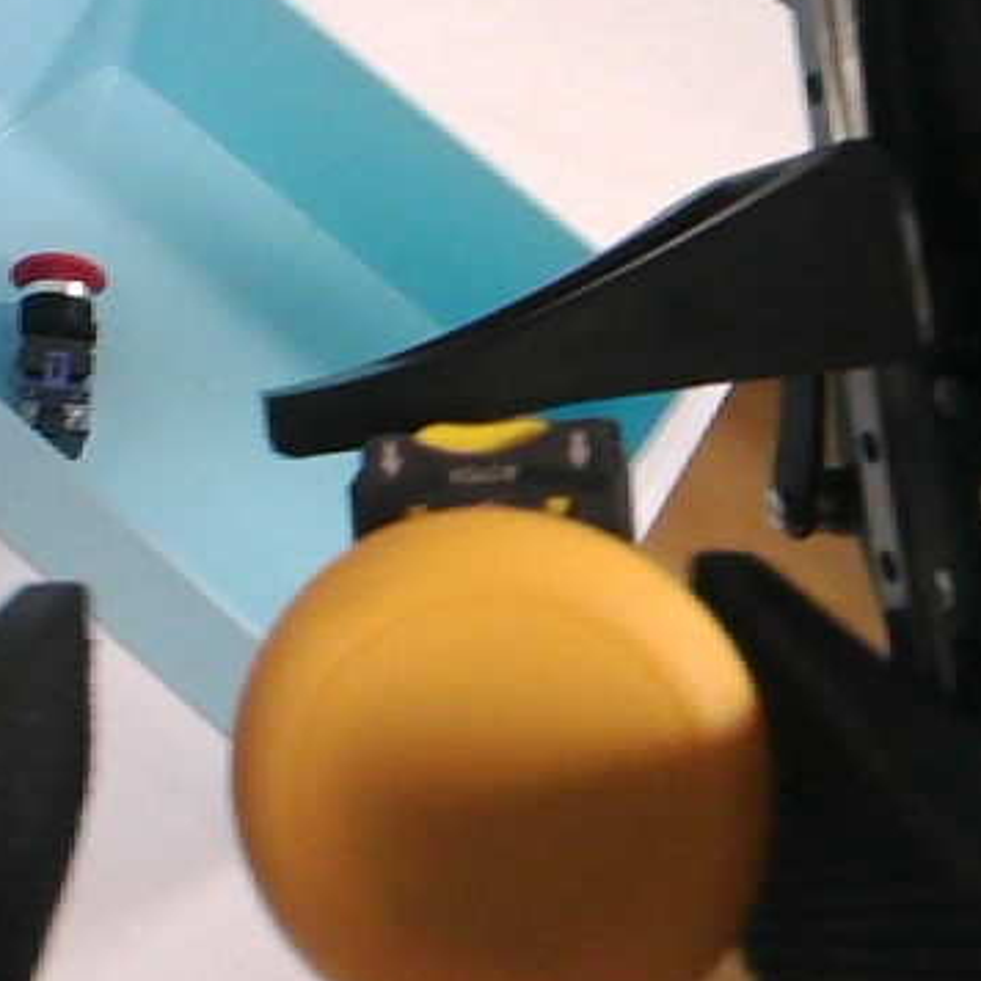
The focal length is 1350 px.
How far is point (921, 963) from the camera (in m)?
0.078
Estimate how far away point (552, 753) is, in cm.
9.0
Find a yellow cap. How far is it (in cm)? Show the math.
Position in the image: (497, 750)
Opposite edges: (235, 759), (767, 759)
Size in the image = 767 − 235 = 532 px
Real size ≈ 3.7 cm
Depth = focal length × real size ÷ size in the image = 1350 × 3.7 ÷ 532 = 9.4 cm
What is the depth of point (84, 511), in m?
0.448
